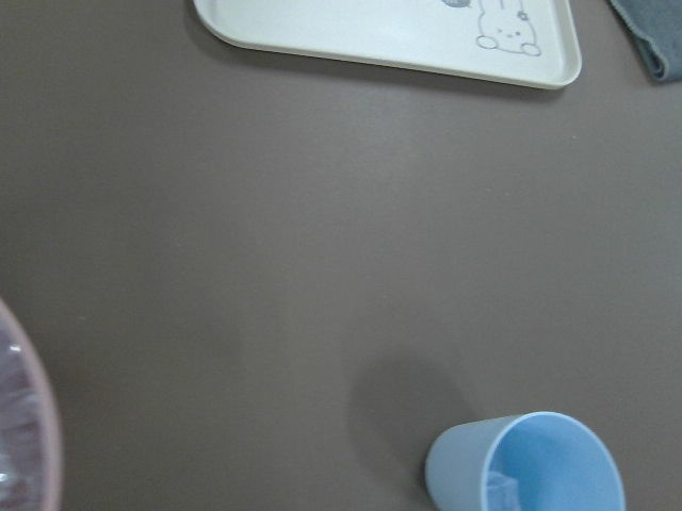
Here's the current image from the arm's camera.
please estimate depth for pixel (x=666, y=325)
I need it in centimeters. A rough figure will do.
37
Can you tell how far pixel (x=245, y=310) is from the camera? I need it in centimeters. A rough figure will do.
29
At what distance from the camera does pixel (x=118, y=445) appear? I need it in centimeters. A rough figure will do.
26
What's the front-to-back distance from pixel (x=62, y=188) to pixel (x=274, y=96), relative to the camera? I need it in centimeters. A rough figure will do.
5
